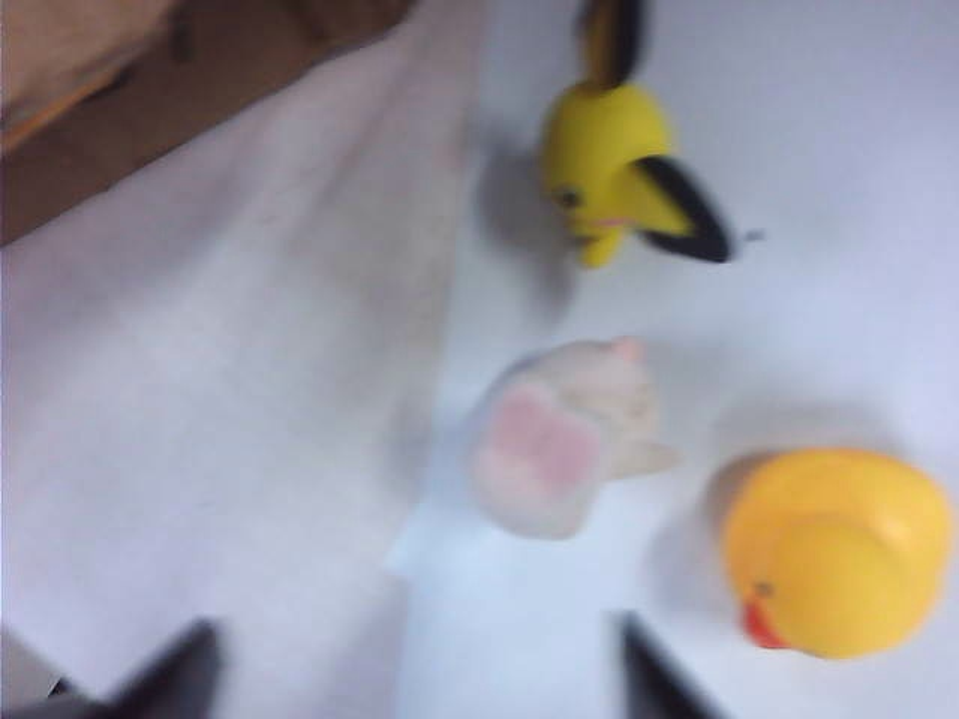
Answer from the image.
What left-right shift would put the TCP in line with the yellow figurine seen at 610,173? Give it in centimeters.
3.3 cm to the right

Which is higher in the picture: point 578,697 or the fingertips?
the fingertips

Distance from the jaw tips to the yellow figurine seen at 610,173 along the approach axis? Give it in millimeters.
82 mm

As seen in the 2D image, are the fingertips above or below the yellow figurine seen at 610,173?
below

